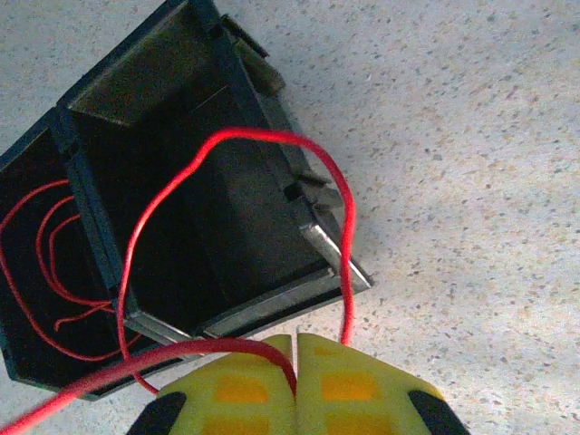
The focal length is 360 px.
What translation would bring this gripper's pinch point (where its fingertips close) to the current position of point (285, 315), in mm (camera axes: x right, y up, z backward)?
(-5, -22, -120)

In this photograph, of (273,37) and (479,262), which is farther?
(273,37)

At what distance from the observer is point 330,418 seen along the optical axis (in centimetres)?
5.8

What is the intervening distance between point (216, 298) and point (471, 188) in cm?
17.8

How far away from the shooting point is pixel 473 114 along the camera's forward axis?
200 millimetres

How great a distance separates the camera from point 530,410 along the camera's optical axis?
19.0 centimetres

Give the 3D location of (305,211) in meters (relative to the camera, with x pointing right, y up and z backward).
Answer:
(0.006, 0.004, -0.156)

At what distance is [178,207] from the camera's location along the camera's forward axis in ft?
0.833

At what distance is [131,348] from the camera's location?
0.852ft

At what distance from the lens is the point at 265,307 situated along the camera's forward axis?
0.690 feet

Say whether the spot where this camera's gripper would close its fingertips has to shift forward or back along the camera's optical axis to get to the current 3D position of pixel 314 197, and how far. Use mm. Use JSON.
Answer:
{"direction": "forward", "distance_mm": 74}

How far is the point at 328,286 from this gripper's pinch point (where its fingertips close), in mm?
107

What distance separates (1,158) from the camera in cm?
24.1

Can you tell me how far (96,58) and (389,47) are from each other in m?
0.257

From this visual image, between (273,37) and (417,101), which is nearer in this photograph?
(417,101)

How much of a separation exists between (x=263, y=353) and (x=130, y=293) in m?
0.141

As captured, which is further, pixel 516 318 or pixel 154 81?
pixel 154 81

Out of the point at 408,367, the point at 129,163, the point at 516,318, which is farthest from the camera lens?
the point at 129,163

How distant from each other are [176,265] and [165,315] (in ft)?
0.117

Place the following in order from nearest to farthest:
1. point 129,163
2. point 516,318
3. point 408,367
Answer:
point 516,318
point 408,367
point 129,163

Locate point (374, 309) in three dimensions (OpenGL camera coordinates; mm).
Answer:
(52, -55, -222)

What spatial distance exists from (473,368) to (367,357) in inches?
6.38

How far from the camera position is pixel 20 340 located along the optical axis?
0.789 ft

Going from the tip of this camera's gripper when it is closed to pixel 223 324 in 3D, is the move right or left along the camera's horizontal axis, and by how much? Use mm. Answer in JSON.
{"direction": "left", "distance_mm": 44}

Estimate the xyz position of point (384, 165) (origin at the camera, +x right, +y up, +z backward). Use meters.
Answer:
(0.058, 0.035, -0.219)

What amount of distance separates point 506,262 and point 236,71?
0.175m

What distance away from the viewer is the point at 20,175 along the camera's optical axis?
25.2cm
